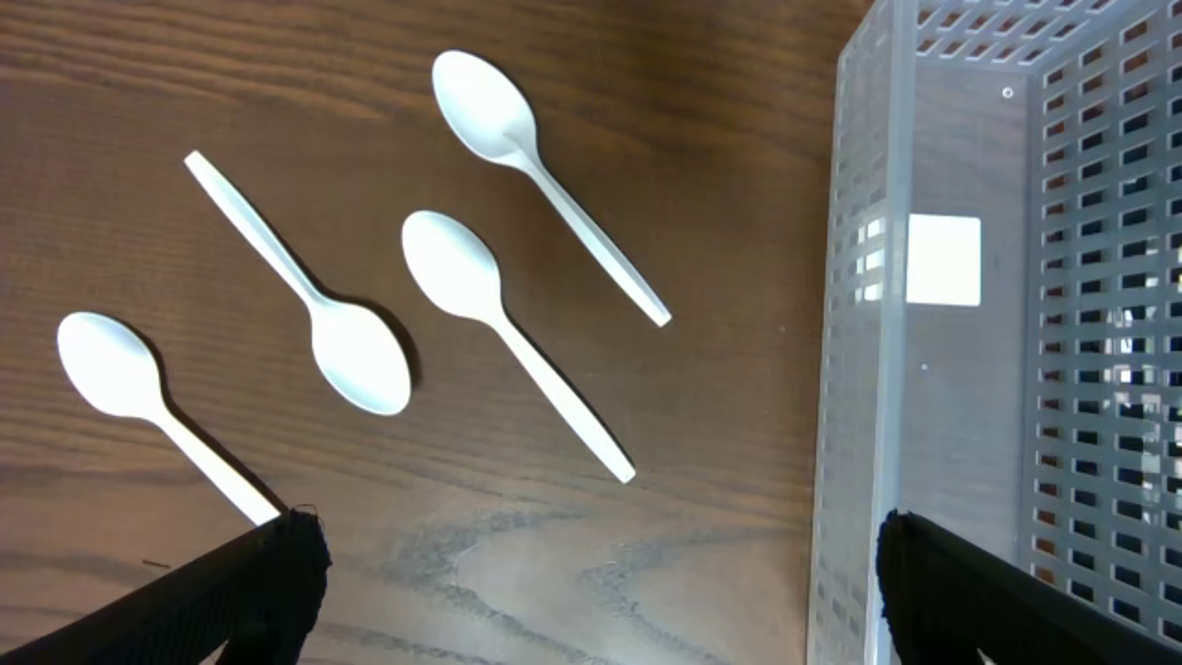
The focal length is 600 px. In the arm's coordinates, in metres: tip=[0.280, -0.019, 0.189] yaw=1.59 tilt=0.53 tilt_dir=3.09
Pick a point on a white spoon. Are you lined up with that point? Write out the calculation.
White spoon: pixel (108, 361)
Going straight down, the gripper lands at: (575, 432)
Error right in the picture ≈ -0.228 m
Error up in the picture ≈ 0.033 m
Picture right, in the arm's axes = (cos(yaw), sin(yaw)) = (cos(1.59), sin(1.59)) = (-0.019, 1.000)
Picture up, in the arm's axes = (-sin(yaw), cos(yaw)) = (-1.000, -0.019)
Move = error right × picture right + error up × picture up = -0.228 × (-0.019, 1.000) + 0.033 × (-1.000, -0.019) = (-0.029, -0.229) m
New position = tip + move = (0.280, -0.019) + (-0.029, -0.229) = (0.251, -0.248) m
Length of the move = √((-0.029)² + (-0.229)²) = 0.231 m
Lined up (within 0.02 m)? 0.231 ≥ 0.02, so no
